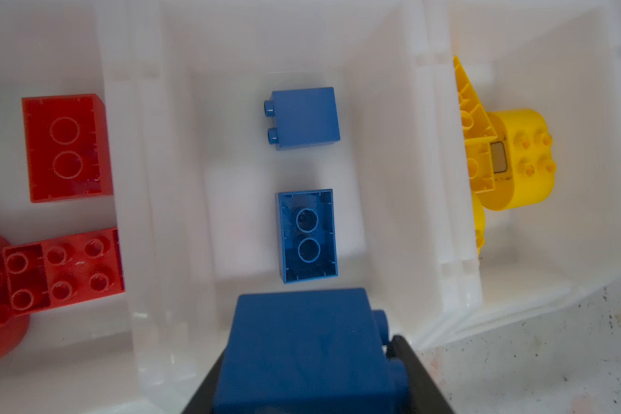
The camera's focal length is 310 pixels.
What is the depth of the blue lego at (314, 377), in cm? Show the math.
True size: about 4.4 cm
Endpoints: (218, 377), (407, 377)
Apparent size = 407 - 218 = 189 px
Distance = focal length * true size / apparent size = 310 * 4.4 / 189 = 7.2 cm
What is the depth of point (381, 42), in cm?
15.6
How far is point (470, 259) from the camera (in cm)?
13.9
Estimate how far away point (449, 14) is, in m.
0.150
